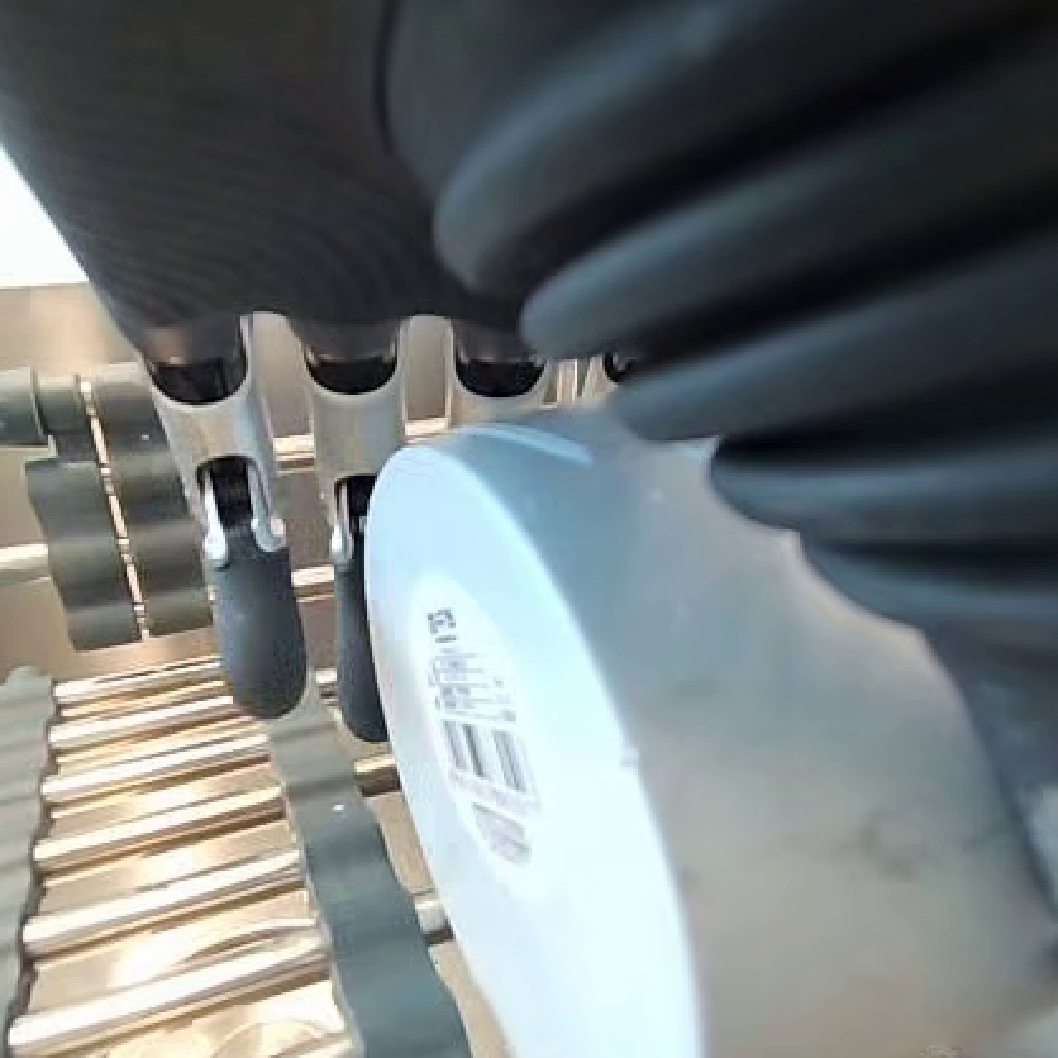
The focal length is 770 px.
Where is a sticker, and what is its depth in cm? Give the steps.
Pixel: (472, 689)
Edges: (448, 582), (507, 872)
Span in pixels = sqrt((507 - 448)^2 + (872 - 582)^2) = 296 px
Actual span ≈ 3.0 cm
Distance = focal length * actual span / span in pixels = 770 * 3.0 / 296 = 7.8 cm
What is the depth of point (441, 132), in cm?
5.8
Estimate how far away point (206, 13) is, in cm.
5.4
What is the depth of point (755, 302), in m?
0.052
